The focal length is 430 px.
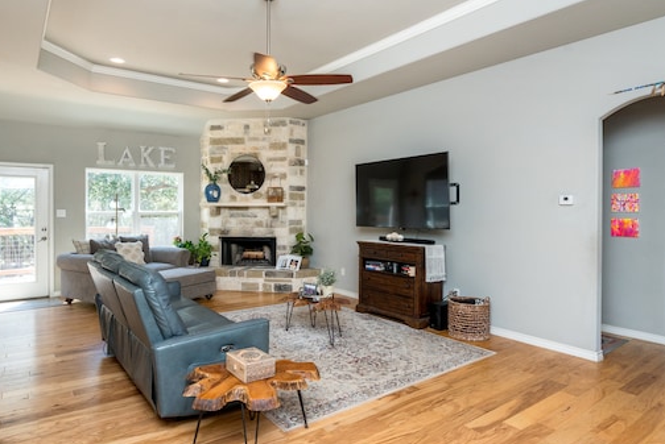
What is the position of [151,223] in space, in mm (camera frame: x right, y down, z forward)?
(-3282, 24, 7660)

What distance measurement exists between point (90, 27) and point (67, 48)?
2.62 ft

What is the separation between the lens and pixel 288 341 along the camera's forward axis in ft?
14.0

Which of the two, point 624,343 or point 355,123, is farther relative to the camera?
point 355,123

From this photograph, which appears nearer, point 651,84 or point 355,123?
point 651,84

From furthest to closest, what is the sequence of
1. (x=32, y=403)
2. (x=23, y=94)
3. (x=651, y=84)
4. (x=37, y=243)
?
(x=37, y=243) > (x=23, y=94) > (x=651, y=84) > (x=32, y=403)

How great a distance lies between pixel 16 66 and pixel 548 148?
536 centimetres

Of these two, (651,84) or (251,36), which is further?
(251,36)

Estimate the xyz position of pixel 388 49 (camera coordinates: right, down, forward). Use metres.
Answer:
(0.61, -1.89, 4.66)

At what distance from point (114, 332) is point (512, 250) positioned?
153 inches

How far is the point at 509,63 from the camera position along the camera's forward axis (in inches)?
174

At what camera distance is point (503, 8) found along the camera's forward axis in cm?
361

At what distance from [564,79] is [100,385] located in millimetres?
4780

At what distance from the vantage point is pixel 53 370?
3526mm

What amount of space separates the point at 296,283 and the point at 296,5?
4.22m

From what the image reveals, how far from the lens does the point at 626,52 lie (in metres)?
3.63

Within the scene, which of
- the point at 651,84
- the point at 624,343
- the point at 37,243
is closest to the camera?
the point at 651,84

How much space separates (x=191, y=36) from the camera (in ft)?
14.3

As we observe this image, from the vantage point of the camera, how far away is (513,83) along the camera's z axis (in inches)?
174

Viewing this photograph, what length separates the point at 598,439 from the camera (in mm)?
2535

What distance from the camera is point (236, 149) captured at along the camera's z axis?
715 cm

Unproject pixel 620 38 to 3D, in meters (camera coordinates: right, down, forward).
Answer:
(2.45, -1.56, 3.66)

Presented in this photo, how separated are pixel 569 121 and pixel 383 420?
10.4 ft
